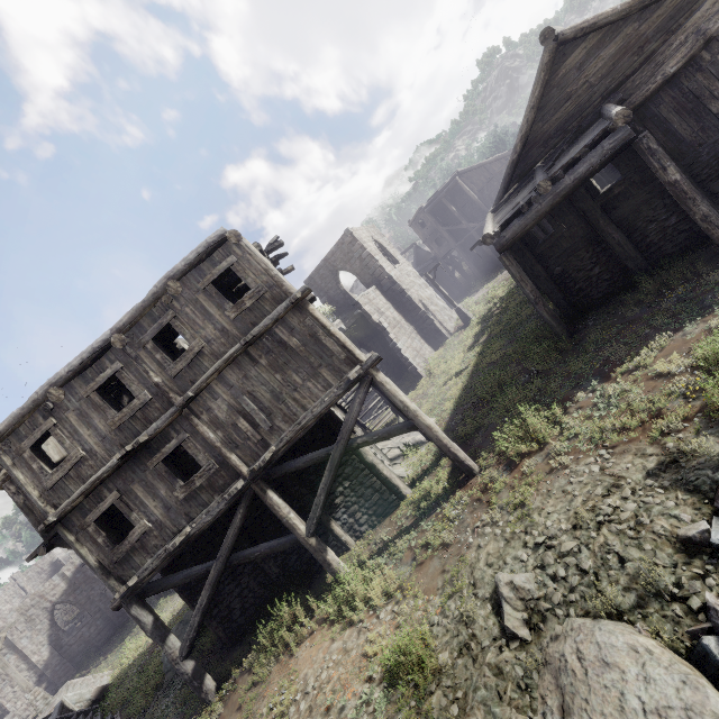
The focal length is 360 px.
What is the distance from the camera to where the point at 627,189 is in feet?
38.6

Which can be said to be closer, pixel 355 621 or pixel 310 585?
pixel 355 621

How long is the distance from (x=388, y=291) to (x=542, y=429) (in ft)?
65.8

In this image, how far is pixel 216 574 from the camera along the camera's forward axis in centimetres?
998

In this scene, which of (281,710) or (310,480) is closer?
(281,710)

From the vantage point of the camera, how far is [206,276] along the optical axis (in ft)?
33.9

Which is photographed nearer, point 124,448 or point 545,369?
point 124,448

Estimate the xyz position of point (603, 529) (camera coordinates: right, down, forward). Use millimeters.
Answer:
(4137, 2881, 6086)

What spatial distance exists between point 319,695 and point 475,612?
11.7 feet

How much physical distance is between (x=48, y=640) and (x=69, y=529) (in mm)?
33918

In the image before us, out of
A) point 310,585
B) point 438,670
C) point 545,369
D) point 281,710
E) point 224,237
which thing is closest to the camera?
point 438,670

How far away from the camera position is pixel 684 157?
1080 cm

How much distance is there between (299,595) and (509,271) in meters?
12.5

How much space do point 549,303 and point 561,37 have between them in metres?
10.0

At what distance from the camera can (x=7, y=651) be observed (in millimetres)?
29281

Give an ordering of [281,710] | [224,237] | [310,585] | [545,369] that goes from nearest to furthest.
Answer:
1. [281,710]
2. [224,237]
3. [310,585]
4. [545,369]

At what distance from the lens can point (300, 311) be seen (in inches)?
414

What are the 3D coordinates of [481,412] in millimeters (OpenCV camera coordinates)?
(4532, 1984, 13367)

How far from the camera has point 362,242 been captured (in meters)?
27.5

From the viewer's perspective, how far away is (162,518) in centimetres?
1005

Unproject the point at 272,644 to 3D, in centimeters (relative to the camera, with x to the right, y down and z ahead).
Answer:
(-238, 779, 984)

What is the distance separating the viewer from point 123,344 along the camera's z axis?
33.5 feet

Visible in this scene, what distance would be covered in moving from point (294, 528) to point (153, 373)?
596cm
